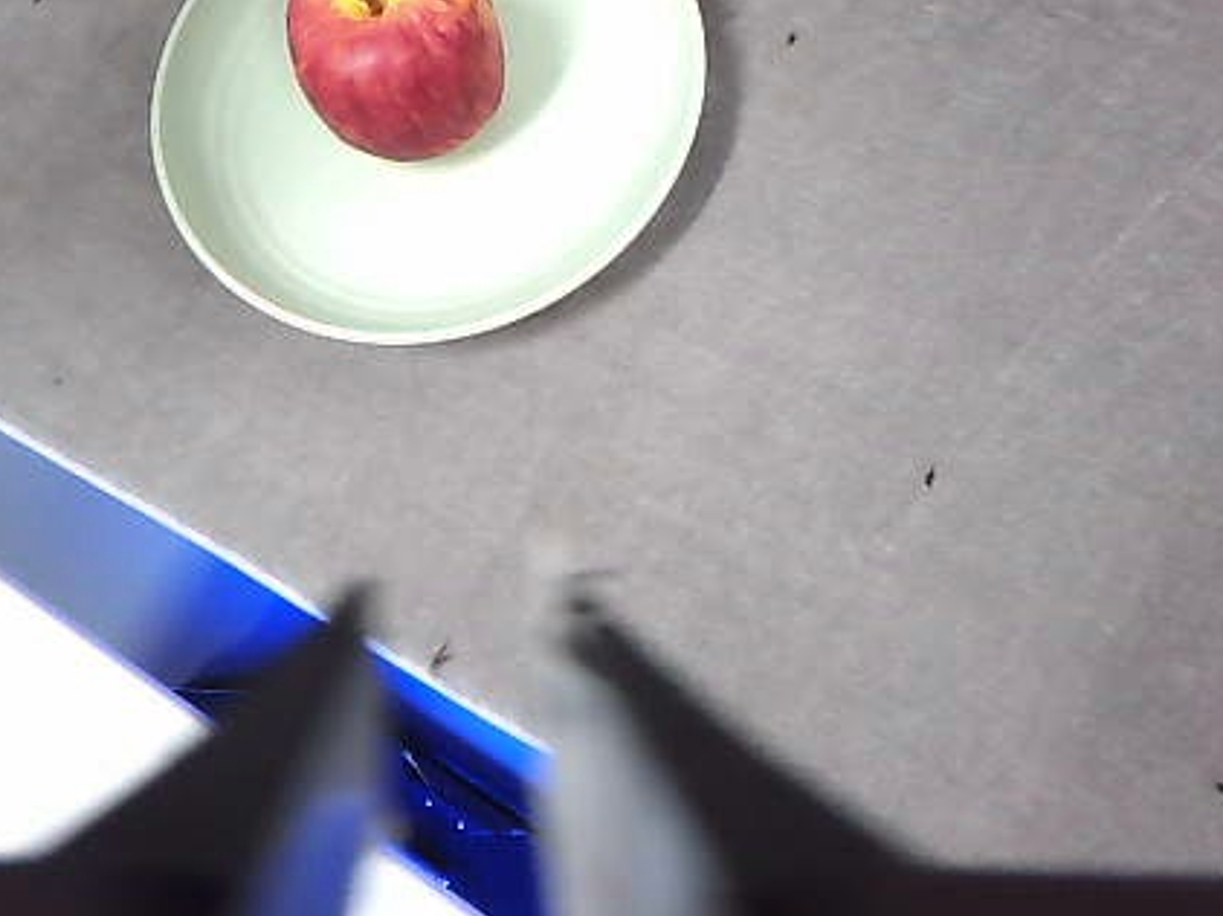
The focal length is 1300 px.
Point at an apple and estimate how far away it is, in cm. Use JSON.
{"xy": [392, 18], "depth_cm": 41.4}
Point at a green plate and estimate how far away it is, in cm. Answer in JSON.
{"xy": [360, 247], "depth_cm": 46.5}
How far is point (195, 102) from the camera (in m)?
0.483
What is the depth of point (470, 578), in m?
0.423
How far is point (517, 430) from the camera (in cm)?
43.8
